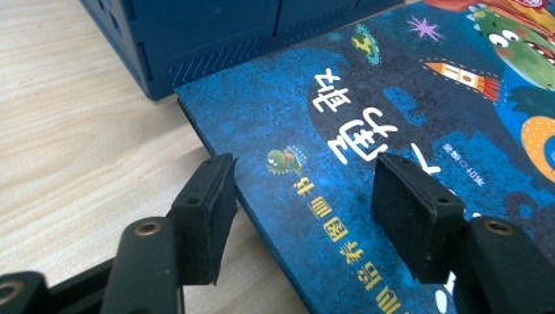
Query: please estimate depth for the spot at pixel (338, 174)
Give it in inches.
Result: Depth: 3.9 inches.
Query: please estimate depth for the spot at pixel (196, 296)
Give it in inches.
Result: Depth: 4.8 inches.
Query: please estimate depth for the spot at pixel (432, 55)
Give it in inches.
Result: Depth: 6.3 inches.
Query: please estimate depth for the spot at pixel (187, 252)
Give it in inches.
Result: Depth: 2.6 inches.
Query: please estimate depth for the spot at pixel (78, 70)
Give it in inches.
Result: Depth: 6.6 inches.
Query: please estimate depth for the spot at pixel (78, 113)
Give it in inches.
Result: Depth: 6.0 inches.
